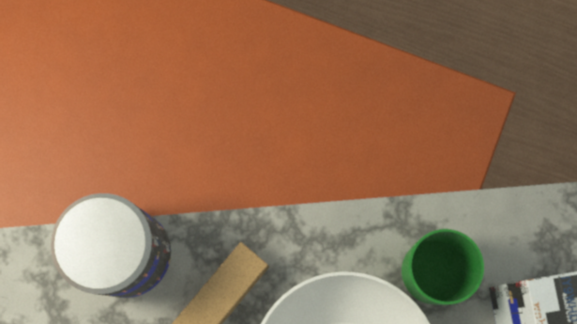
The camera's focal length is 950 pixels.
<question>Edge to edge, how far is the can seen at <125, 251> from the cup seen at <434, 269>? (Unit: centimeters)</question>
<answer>19</answer>
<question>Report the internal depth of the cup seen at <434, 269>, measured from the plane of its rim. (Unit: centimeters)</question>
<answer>7</answer>
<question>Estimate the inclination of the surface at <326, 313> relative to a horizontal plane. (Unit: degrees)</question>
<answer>39</answer>
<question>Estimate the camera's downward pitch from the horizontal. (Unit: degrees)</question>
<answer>80</answer>
